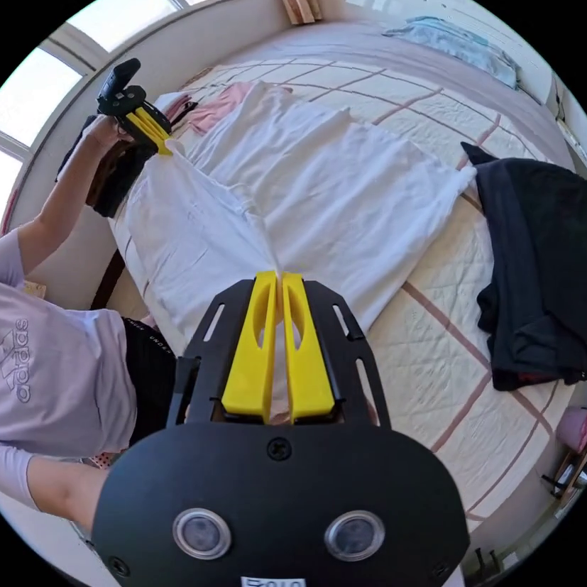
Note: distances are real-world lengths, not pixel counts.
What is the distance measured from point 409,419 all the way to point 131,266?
67.8cm

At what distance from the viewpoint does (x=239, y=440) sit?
4.4 cm

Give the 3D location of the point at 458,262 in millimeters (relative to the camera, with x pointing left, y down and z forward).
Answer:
(-253, -49, 246)

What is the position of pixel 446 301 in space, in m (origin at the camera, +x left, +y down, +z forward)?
(-0.225, 0.010, 0.245)

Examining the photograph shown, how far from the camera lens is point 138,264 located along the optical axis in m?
0.41

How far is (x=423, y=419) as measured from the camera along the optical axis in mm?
212

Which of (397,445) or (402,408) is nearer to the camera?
(397,445)

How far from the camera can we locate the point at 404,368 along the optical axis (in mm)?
245

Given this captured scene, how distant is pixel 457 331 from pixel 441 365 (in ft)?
0.18

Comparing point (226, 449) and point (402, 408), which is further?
point (402, 408)

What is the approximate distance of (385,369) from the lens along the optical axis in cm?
24.9

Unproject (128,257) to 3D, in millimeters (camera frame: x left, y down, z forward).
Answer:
(464, -107, 444)

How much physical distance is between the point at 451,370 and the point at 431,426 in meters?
0.08

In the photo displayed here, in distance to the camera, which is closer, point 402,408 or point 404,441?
point 404,441

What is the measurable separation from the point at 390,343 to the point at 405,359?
0.107 feet

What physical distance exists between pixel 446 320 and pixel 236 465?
12.27 inches

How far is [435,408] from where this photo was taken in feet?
0.70

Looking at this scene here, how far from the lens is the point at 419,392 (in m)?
0.23

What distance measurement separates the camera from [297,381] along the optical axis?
0.07 meters

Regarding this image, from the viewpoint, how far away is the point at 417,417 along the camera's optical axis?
21.4 cm

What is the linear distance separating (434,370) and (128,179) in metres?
1.07
